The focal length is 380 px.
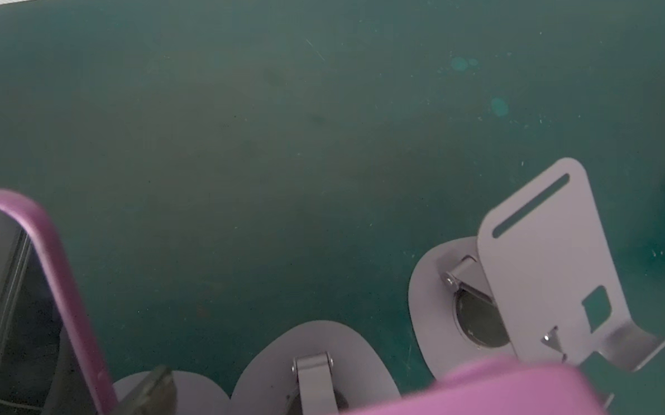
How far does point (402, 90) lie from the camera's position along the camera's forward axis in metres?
0.272

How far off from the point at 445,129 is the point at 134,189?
208 millimetres

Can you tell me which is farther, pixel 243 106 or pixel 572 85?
pixel 572 85

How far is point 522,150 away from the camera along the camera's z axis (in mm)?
257

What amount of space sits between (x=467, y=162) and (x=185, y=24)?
233 millimetres

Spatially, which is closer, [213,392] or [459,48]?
[213,392]

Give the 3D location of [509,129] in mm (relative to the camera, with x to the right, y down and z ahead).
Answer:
(125, -53, 264)

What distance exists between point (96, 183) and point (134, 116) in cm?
4.9

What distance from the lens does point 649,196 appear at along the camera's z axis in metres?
0.250

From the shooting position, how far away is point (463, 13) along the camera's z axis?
30.5 cm

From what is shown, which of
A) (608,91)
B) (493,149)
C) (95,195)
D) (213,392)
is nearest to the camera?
(213,392)

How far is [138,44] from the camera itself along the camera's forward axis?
10.79 inches

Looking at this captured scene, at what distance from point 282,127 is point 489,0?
21.3 cm

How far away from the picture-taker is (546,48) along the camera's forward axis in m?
0.294

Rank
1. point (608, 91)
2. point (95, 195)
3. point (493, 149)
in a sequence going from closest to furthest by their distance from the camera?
1. point (95, 195)
2. point (493, 149)
3. point (608, 91)

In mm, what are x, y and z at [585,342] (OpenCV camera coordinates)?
(102, 50, 157)

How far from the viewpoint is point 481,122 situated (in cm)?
26.5

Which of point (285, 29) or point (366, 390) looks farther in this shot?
point (285, 29)

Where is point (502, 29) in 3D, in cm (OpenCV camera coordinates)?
(13.9, -13.8, 30.0)

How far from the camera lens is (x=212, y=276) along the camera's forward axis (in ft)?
0.711

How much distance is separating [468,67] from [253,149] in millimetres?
173

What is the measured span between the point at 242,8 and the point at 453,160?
20.0 centimetres

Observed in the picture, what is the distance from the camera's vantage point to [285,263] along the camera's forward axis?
8.72 inches
